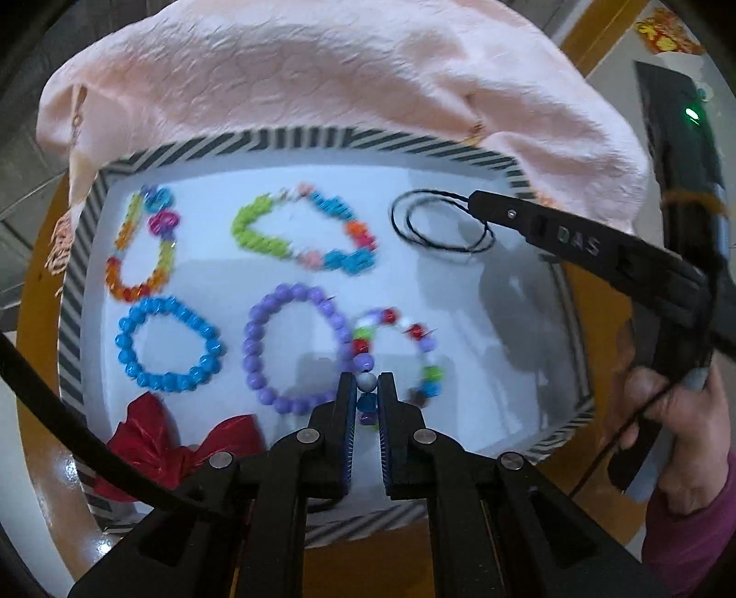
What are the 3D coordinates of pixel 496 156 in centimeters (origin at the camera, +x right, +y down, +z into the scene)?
(10.7, -12.8, 19.5)

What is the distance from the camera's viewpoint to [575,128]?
0.591ft

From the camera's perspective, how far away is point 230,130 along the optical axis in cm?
13.3

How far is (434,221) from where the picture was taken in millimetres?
195

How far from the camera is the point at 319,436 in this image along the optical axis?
78 millimetres

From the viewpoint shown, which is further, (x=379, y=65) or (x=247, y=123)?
(x=247, y=123)

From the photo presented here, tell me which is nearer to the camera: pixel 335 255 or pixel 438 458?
pixel 438 458

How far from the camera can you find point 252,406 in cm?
13.3

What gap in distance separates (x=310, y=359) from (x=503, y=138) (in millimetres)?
279

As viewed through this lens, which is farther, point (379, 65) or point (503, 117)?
point (503, 117)

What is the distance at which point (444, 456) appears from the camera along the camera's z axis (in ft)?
0.229

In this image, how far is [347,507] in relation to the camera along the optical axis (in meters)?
0.129

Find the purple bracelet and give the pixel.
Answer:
[294, 349]

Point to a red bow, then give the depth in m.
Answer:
[175, 444], 0.111 m

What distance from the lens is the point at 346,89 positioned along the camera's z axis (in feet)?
0.561

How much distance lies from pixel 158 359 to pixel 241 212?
10.1 centimetres

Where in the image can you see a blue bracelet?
[168,343]

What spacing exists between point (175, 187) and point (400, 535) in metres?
0.273

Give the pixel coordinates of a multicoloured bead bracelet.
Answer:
[414, 331]

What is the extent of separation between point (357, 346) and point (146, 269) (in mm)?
140

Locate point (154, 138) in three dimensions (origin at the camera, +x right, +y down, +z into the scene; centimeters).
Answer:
(-17.4, -13.9, 14.8)
